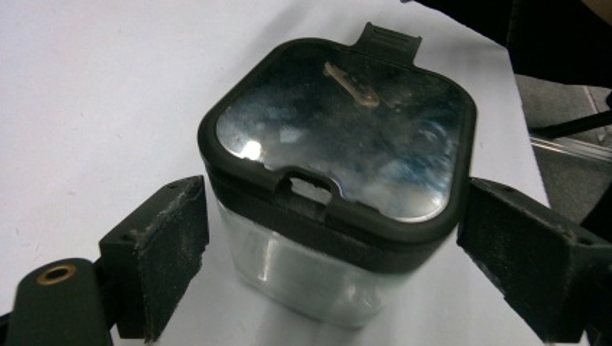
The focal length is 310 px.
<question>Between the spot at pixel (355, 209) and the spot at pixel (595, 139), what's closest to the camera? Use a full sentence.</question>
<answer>From the camera's viewpoint, the closer of the spot at pixel (355, 209) and the spot at pixel (595, 139) is the spot at pixel (355, 209).</answer>
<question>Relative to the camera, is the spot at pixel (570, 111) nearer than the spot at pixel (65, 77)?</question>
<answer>no</answer>
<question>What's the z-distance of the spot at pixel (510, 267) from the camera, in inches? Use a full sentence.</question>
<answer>The spot at pixel (510, 267) lies at roughly 3.0 in from the camera.</answer>
